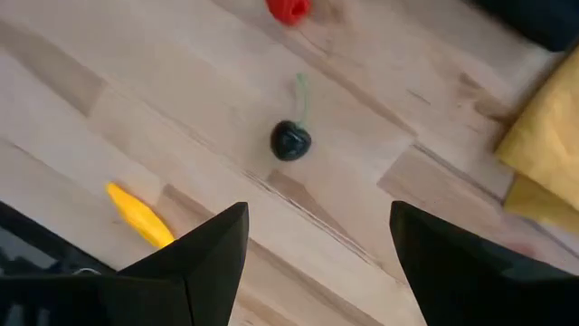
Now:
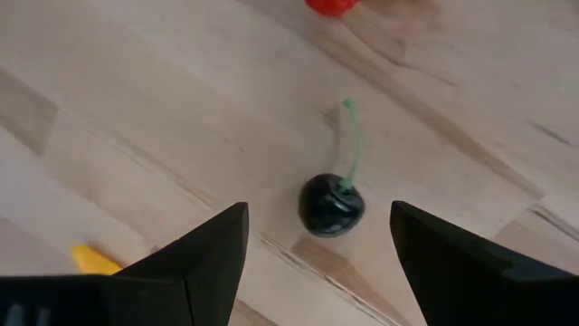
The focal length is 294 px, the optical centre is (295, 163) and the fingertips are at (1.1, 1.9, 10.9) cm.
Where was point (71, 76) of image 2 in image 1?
[117, 59]
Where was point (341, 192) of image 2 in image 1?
[296, 129]
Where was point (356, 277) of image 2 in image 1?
[310, 198]
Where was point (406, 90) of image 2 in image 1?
[334, 69]
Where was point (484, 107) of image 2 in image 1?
[379, 79]
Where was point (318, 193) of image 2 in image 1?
[282, 129]
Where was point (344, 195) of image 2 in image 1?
[298, 131]
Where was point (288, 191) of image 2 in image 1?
[263, 135]
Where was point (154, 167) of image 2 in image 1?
[171, 123]
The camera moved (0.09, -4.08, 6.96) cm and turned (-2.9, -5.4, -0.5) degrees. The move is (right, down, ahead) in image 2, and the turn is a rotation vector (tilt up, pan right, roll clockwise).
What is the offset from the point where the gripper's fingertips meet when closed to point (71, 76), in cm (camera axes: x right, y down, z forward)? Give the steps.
In image 1: (117, 59)
Lens distortion: small
With the camera's turn undone = (117, 59) rotated by (2.9, 5.4, 0.5) degrees = (151, 46)
Parallax in x = 151 - 71 = 80 px
Pixels from centre = 151 - 295 = -144 px
Depth = (focal length * move right - pixels from centre * move ahead) / parallax = (294 * 0.09 - (-144) * 6.96) / 80 = (26.46 - (-1002.24)) / 80 = 1028.7 / 80 = 12.9 cm
Right of the camera: about -10.0 cm
Down from the camera: about -3.9 cm
Offset = (right, down, depth) - fingertips = (-10.0, -3.9, 12.9) - (1.1, 1.9, 10.9) = (-11.1, -5.8, 2.0) cm
Between the fingers? no
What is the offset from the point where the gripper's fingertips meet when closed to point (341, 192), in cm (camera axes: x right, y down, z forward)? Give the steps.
In image 1: (296, 129)
Lens distortion: small
With the camera's turn undone = (296, 129) rotated by (2.9, 5.4, 0.5) degrees = (324, 114)
Parallax in y = 114 - 192 = -78 px
Pixels from centre = 114 - 163 = -49 px
Depth = (focal length * move down - pixels from centre * move ahead) / parallax = (294 * (-4.08) - (-49) * 6.96) / (-78) = (-1199.52 - (-341.04)) / (-78) = -858.48 / (-78) = 11.0 cm
Right of the camera = (x - centre x) * depth / focal length = (341 - 295) * 11.0 / 294 = 1.7 cm
Down from the camera = (y - centre y) * depth / focal length = (192 - 163) * 11.0 / 294 = 1.1 cm
Offset = (right, down, depth) - fingertips = (1.7, 1.1, 11.0) - (1.1, 1.9, 10.9) = (0.6, -0.8, 0.1) cm
Between the fingers? yes
